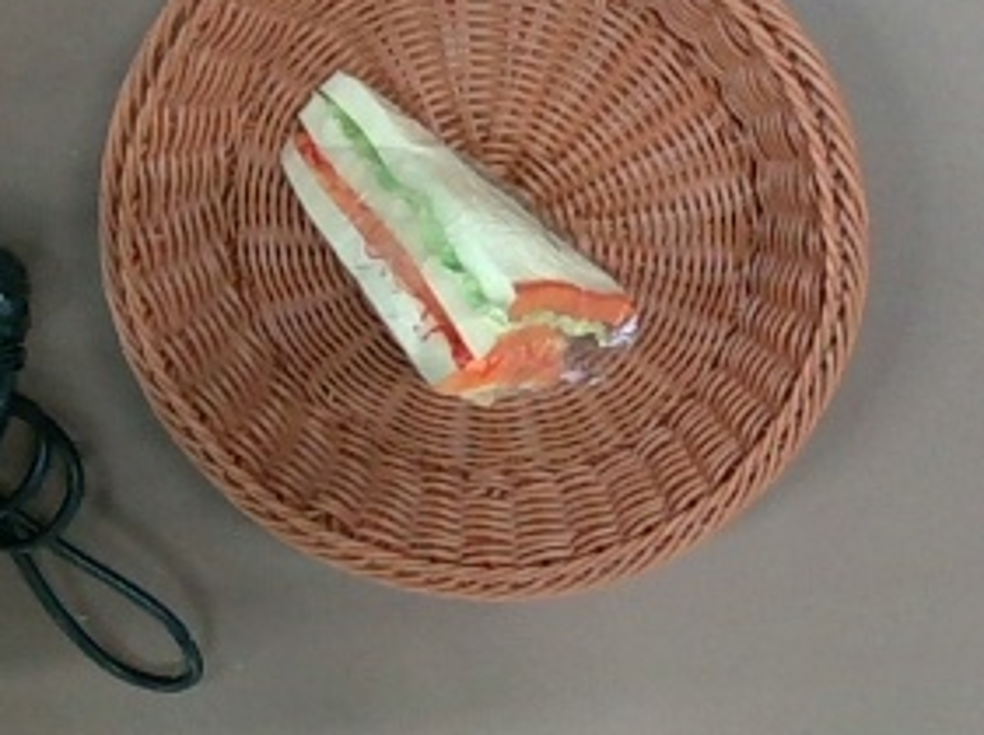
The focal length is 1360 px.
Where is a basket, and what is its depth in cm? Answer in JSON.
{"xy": [716, 393], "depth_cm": 55.5}
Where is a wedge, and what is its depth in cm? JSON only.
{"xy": [453, 236], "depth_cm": 46.4}
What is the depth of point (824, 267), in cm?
50.9
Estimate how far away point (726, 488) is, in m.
0.533
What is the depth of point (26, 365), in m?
0.605
